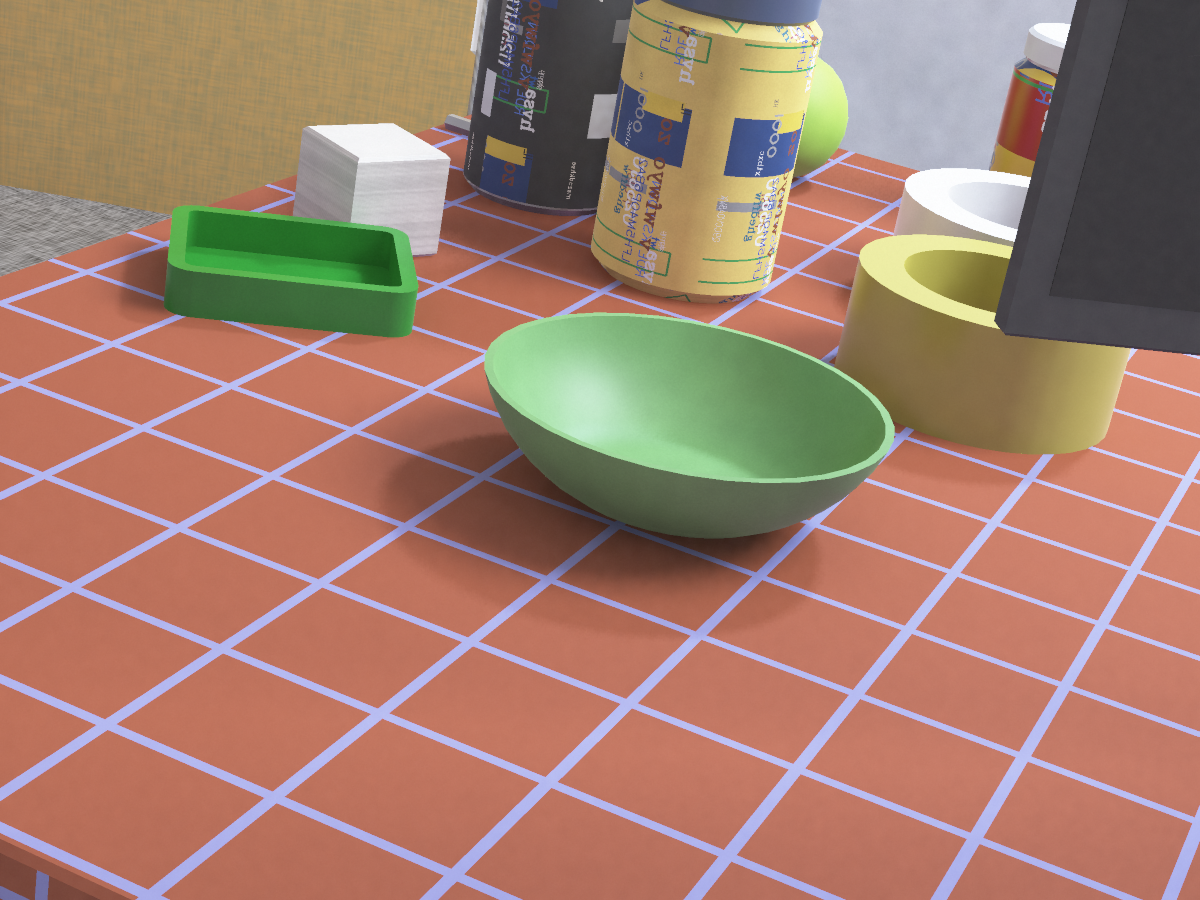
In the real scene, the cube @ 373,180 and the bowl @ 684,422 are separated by 19.2 cm, point to point.
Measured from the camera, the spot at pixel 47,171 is 358.3 cm away.
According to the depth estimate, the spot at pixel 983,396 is 79.6 cm from the camera.
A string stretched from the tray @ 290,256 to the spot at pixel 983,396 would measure 28.4 cm.
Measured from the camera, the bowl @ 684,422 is 75.4 cm away.
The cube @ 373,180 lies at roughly 86.4 cm from the camera.
